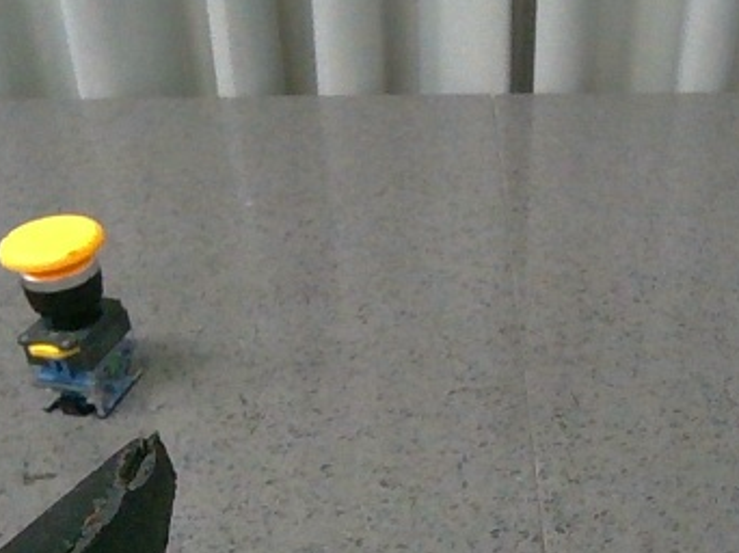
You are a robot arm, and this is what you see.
What's the range from the camera to the yellow cap located at [50, 245]?
Options: 0.477 meters | 0.325 meters
Answer:
0.325 meters
Quick one: lateral offset from the jaws to the yellow cap located at [50, 245]?
Options: right by 0.150 meters | left by 0.150 meters
Answer:
left by 0.150 meters
